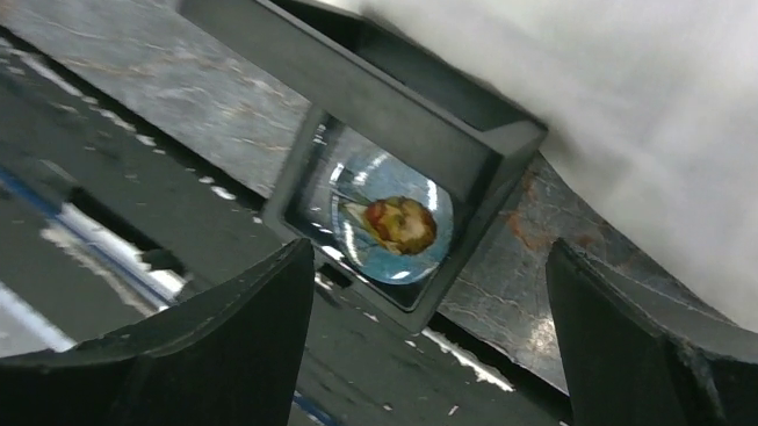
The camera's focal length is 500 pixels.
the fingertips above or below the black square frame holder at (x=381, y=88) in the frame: below
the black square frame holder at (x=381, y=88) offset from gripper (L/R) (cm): left by 0.8
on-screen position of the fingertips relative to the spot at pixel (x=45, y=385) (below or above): above
